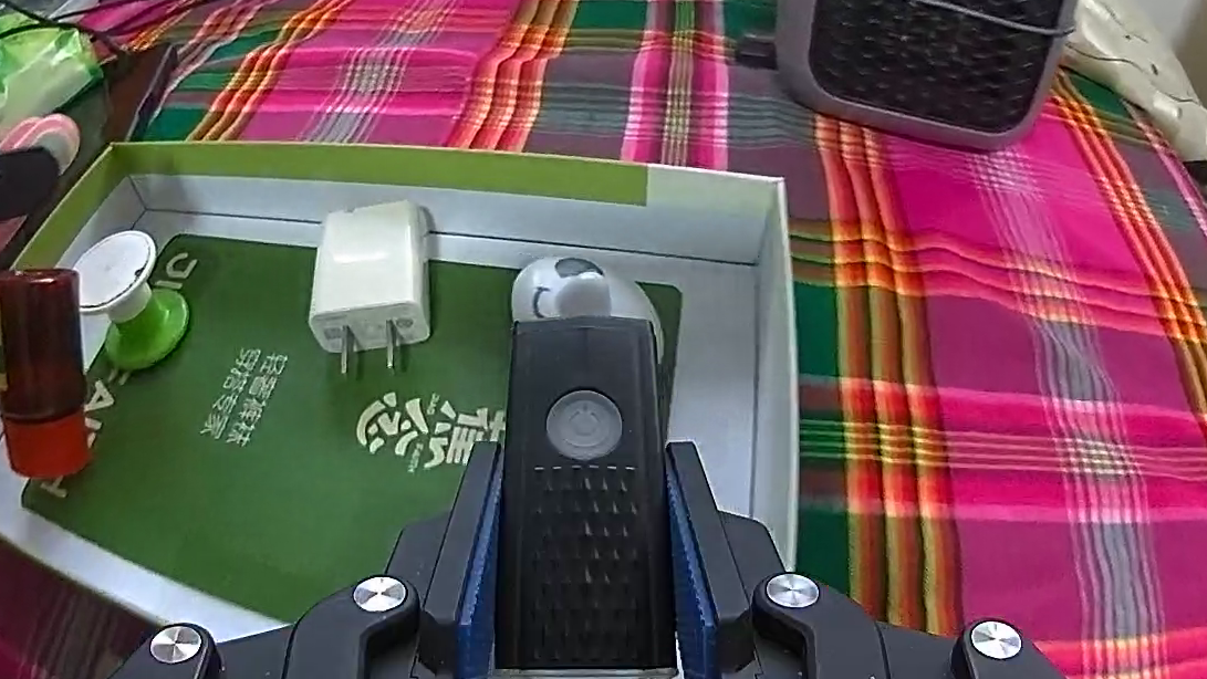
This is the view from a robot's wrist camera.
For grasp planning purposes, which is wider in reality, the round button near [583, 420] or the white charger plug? The white charger plug.
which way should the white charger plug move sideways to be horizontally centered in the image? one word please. Right.
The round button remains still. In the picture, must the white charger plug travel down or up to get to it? Down.
